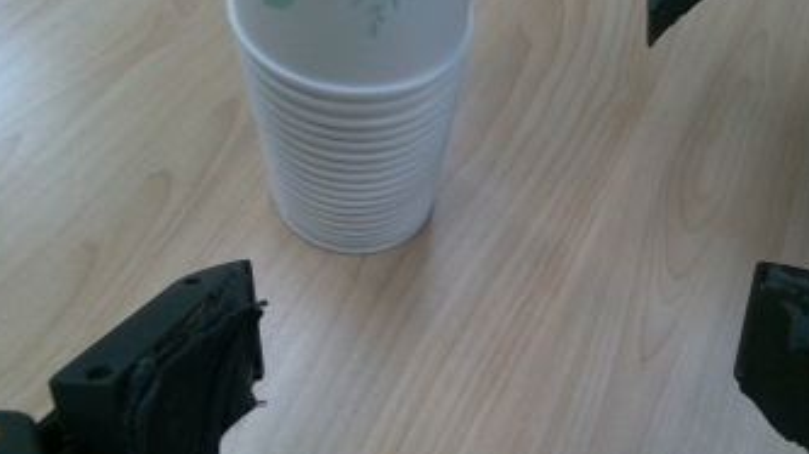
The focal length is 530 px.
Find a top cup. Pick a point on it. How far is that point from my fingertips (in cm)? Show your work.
Where the fingertips would meet: pixel (489, 312), depth ≈ 11.4 cm
Top cup: pixel (360, 40), depth ≈ 13.1 cm
Ahead = object depth - fingertip depth = 13.1 - 11.4 = 1.7 cm
Right of the fingertips ≈ -3.0 cm
Down from the fingertips ≈ -6.6 cm
Straight-line distance = √(ahead² + right² + down²) = √(1.7² + (-3.0)² + (-6.6)²) = 7.4 cm
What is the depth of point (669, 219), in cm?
25.9
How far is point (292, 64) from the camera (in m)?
0.139
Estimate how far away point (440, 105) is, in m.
0.165
